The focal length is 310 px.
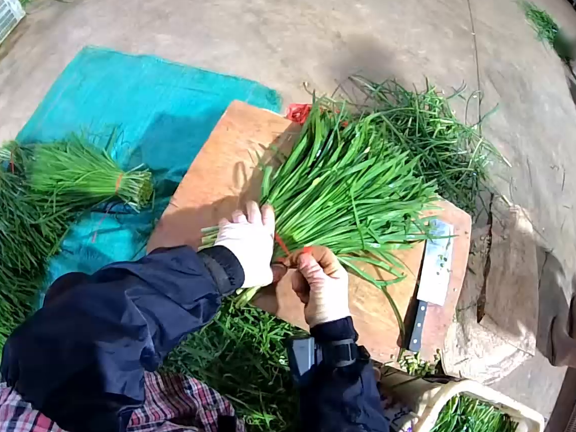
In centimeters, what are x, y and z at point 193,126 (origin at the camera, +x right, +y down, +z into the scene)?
(-28.9, -28.4, 90.6)

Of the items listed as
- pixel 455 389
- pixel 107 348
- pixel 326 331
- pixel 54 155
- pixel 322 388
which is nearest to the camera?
pixel 107 348

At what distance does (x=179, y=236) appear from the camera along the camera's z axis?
537 millimetres

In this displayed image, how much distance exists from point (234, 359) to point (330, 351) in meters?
0.33

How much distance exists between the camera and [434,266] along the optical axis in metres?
0.57

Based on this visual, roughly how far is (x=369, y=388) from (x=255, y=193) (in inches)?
14.91

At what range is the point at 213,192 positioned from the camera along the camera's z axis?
55.7cm

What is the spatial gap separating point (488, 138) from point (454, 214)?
0.76 m

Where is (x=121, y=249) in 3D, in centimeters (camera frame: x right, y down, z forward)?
(-45.7, 9.1, 76.5)

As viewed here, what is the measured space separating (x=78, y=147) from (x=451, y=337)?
131.3cm

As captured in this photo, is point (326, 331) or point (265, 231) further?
point (265, 231)

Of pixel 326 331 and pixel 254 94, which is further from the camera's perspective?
pixel 254 94

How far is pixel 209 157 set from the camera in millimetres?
570

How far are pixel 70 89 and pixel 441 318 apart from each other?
4.493ft

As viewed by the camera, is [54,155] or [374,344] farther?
[54,155]

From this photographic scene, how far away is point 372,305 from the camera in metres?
0.53

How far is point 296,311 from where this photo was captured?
520mm

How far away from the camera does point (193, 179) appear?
0.55 metres

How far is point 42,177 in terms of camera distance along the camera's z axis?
2.352ft

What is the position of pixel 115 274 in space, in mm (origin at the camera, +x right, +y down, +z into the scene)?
(-161, 54, 254)

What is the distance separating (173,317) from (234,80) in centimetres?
92.2

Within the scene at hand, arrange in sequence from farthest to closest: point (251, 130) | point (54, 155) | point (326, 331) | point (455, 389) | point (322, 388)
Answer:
point (54, 155), point (251, 130), point (455, 389), point (326, 331), point (322, 388)

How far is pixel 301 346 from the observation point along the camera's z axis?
364 millimetres
